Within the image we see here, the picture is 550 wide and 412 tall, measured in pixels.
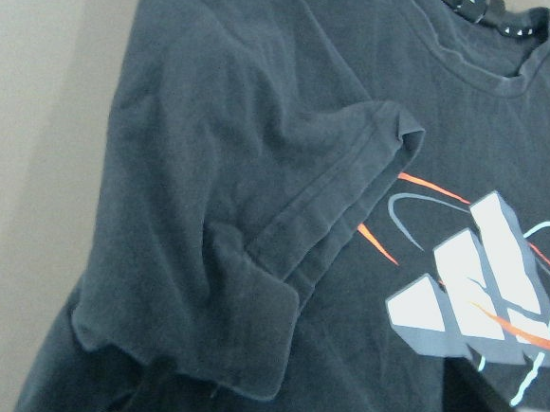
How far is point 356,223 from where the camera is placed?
0.24m

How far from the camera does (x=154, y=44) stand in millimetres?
183

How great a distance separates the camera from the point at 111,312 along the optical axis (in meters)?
0.14

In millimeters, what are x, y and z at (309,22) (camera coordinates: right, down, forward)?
(20, -107, 257)

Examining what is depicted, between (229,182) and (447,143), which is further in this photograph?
(447,143)

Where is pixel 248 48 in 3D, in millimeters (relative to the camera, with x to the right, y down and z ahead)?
(-12, -73, 205)

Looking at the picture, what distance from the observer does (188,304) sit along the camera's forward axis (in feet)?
0.53

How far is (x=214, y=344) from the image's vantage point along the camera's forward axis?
15.9 centimetres

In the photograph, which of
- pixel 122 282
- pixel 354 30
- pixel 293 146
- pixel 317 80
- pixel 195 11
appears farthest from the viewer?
pixel 354 30

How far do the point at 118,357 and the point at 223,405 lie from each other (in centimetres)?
4.8

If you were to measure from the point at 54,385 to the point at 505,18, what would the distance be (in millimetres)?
426

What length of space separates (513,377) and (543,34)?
1.035 feet

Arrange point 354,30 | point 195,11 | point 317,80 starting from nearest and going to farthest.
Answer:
point 195,11
point 317,80
point 354,30

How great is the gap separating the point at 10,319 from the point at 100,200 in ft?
0.17

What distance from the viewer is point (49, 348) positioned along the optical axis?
145 mm

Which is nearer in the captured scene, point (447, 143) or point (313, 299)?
point (313, 299)

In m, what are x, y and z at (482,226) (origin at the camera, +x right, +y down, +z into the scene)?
(0.140, 0.014, 0.299)

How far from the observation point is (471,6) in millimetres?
355

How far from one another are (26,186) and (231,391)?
11.3cm

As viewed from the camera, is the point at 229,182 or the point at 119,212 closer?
the point at 119,212

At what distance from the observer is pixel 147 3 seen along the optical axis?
193mm

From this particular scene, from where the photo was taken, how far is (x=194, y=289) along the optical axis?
0.17m

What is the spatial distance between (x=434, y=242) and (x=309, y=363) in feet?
0.39
